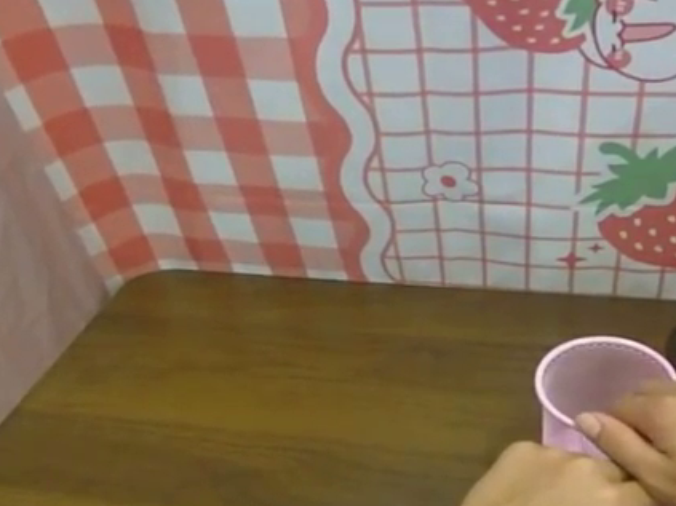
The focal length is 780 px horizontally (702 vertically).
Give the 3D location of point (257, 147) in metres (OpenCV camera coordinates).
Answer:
(-0.064, -0.096, 0.658)

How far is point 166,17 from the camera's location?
589 millimetres

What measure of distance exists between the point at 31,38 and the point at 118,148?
12.4 centimetres

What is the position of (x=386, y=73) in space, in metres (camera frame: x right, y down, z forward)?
(0.036, -0.146, 0.570)

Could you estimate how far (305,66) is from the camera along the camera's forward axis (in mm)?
580

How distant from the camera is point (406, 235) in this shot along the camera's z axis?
69.4cm

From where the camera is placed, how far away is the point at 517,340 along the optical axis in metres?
0.665

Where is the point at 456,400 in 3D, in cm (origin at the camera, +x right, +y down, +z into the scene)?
(9.4, 12.9, 60.7)

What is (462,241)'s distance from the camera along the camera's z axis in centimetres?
68.4

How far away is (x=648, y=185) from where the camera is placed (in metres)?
0.589

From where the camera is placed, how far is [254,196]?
27.68 inches

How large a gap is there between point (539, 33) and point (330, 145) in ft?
0.637

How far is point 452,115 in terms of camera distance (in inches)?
23.09

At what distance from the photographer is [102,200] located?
73.7 cm
